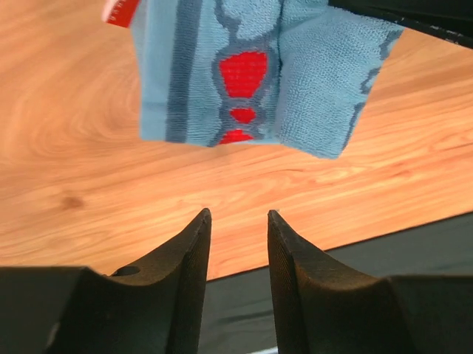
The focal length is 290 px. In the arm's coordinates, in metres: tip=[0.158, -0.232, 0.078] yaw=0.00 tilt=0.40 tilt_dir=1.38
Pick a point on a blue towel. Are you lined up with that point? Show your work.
Blue towel: pixel (256, 71)
Where the gripper would land: (232, 163)
Gap right in the picture ≈ 0.012 m
Gap up in the picture ≈ 0.067 m
Picture right, in the arm's axes = (cos(yaw), sin(yaw)) = (cos(0.00), sin(0.00)) = (1.000, 0.000)
Picture up, in the arm's axes = (-sin(yaw), cos(yaw)) = (0.000, 1.000)
Move = gap right × picture right + gap up × picture up = 0.012 × (1.000, 0.000) + 0.067 × (0.000, 1.000) = (0.012, 0.067) m
Target = tip + move = (0.158, -0.232) + (0.012, 0.067) = (0.170, -0.165) m
Distance to move = √(0.012² + 0.067²) = 0.068 m
Lined up (within 0.02 m)? 0.068 ≥ 0.02, so no
